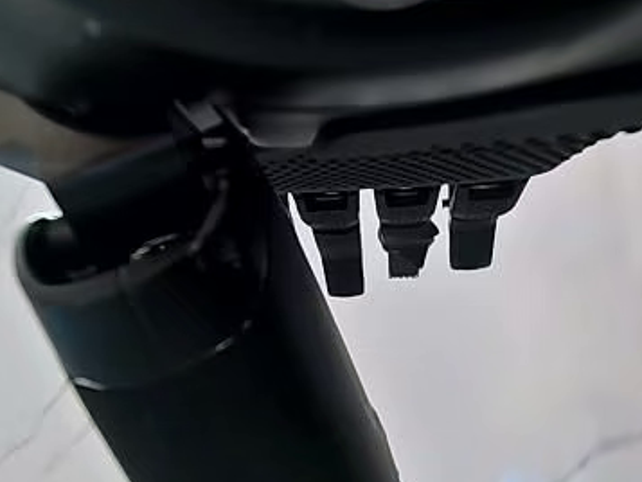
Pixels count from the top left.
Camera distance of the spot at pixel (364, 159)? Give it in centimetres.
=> It's about 7.2 centimetres away.
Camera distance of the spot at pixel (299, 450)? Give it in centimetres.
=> It's about 6.8 centimetres away.
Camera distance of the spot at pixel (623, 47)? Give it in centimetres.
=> It's about 5.1 centimetres away.
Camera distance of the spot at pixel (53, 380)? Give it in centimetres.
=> It's about 88.6 centimetres away.
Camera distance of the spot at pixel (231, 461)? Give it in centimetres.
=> It's about 6.7 centimetres away.
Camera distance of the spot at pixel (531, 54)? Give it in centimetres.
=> It's about 5.3 centimetres away.
